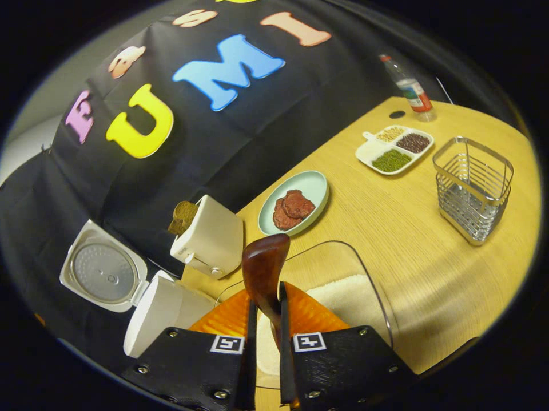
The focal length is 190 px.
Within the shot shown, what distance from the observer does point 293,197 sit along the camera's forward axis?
1.421 feet

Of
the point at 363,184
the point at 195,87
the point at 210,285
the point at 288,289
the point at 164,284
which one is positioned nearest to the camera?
the point at 288,289

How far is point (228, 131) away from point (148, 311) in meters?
0.686

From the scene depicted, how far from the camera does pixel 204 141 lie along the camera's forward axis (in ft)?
2.136

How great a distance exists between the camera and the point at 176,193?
29.16 inches

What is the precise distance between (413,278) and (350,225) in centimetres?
15.7

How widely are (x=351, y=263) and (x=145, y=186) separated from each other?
0.864 metres

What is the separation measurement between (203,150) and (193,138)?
7.3 centimetres

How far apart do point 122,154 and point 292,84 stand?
81.4 centimetres

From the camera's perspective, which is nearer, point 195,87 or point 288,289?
point 288,289

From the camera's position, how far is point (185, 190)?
74.2cm

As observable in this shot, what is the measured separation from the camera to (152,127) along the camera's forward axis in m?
0.580

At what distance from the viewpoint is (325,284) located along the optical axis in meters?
0.251

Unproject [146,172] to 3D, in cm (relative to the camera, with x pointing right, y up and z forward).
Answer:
(-57.4, 17.1, 66.8)

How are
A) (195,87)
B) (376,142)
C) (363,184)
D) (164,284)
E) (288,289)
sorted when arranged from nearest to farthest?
1. (288,289)
2. (164,284)
3. (363,184)
4. (376,142)
5. (195,87)

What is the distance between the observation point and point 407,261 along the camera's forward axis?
0.183m

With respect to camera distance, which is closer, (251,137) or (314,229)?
(314,229)

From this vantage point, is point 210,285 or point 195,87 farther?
point 195,87

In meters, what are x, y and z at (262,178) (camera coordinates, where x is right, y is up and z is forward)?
(-0.050, 0.127, 0.751)

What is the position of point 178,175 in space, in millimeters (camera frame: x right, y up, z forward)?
(-409, 148, 704)

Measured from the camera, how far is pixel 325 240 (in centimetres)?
31.8

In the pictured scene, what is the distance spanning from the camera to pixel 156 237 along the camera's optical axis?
0.823 meters

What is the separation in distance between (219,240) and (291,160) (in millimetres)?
468
